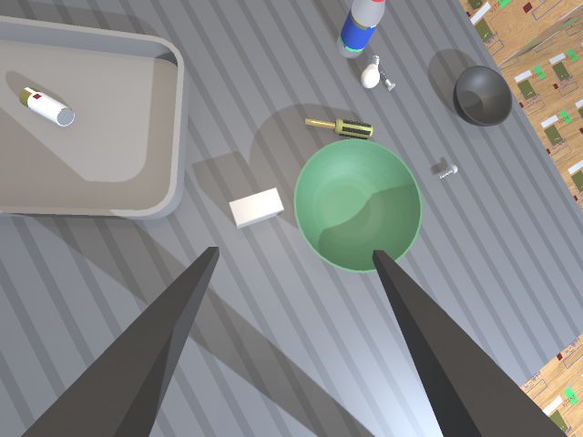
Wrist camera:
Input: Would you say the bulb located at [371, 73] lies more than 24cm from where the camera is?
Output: yes
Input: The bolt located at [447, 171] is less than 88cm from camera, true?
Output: yes
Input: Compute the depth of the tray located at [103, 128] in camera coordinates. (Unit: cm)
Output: 36cm
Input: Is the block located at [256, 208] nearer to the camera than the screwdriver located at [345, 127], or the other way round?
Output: the block
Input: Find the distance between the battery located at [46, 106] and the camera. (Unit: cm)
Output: 32cm
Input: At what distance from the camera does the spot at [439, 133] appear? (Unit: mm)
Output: 450mm
